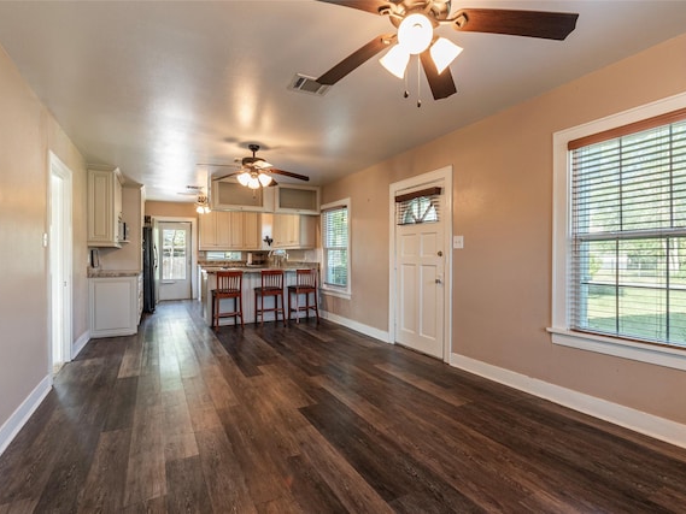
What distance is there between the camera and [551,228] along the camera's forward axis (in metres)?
2.79

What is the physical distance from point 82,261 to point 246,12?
411 centimetres

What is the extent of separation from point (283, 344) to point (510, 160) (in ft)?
11.1

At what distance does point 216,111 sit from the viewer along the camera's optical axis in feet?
10.2

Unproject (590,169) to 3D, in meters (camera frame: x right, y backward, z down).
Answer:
(1.83, -2.59, -0.65)

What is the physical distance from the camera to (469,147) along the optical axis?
352cm

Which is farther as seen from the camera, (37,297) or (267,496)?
(37,297)

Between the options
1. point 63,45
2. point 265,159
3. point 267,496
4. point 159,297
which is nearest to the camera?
point 267,496

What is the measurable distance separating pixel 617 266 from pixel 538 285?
0.57 metres

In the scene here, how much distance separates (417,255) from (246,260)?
19.5ft

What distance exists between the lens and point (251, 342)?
477cm

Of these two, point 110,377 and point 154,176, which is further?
point 154,176

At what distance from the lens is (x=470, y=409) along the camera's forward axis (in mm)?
2684

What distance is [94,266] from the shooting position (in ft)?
17.5

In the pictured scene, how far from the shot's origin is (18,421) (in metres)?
2.44

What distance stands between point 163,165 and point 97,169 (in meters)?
0.81

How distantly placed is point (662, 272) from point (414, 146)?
8.82 ft

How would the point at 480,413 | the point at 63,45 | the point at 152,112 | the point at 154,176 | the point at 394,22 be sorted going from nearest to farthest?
the point at 394,22
the point at 63,45
the point at 480,413
the point at 152,112
the point at 154,176

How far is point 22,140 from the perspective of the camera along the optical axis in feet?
8.39

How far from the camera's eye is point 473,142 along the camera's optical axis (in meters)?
3.48

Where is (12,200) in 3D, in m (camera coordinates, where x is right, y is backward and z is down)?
(-2.19, -2.39, -0.38)

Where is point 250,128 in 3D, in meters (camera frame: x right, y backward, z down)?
(-0.92, -3.56, -1.29)
